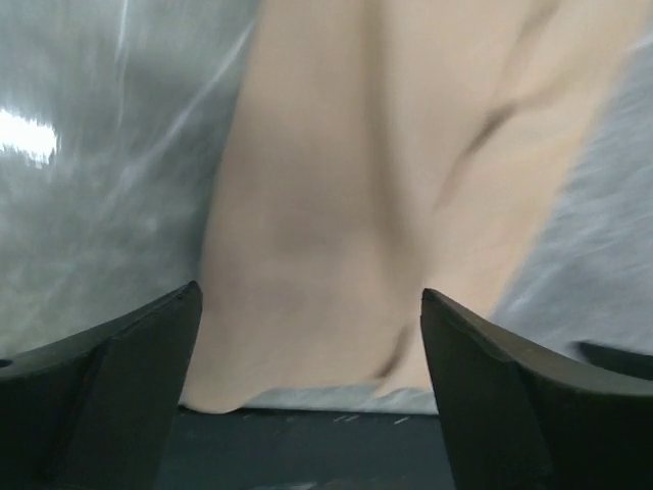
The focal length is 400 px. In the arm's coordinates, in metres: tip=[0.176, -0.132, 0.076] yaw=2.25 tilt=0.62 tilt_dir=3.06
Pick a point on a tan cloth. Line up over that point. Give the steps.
Tan cloth: at (406, 137)
Where the gripper would land: (256, 230)
Gap right in the image ≈ 0.086 m
Gap up in the image ≈ 0.041 m
Image right, in the arm's axes = (cos(yaw), sin(yaw)) = (cos(2.25), sin(2.25)) = (-0.628, 0.778)
Image up, in the arm's axes = (-sin(yaw), cos(yaw)) = (-0.778, -0.628)
Move = gap right * image right + gap up * image up = 0.086 * (-0.628, 0.778) + 0.041 * (-0.778, -0.628) = (-0.086, 0.041) m
Target = tip + move = (0.176, -0.132) + (-0.086, 0.041) = (0.090, -0.091) m
Length of the move = sqrt((-0.086)^2 + 0.041^2) = 0.095 m
Lined up already (within 0.02 m)? 0.095 >= 0.02, so no
